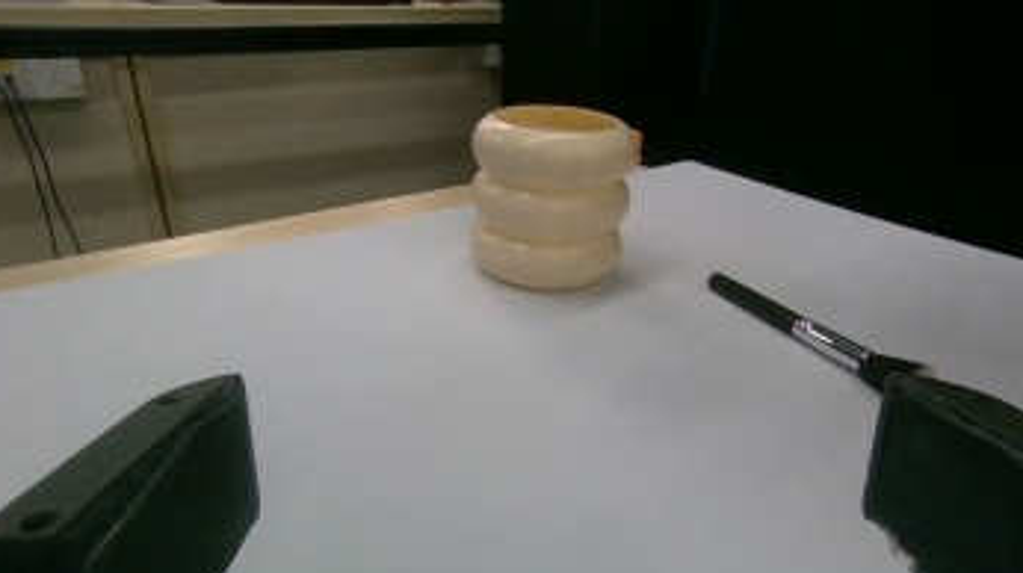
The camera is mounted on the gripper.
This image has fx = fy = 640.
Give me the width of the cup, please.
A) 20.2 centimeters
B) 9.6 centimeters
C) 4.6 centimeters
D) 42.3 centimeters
B)
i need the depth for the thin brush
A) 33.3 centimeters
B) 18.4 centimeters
A)
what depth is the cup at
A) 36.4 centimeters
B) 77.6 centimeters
A)
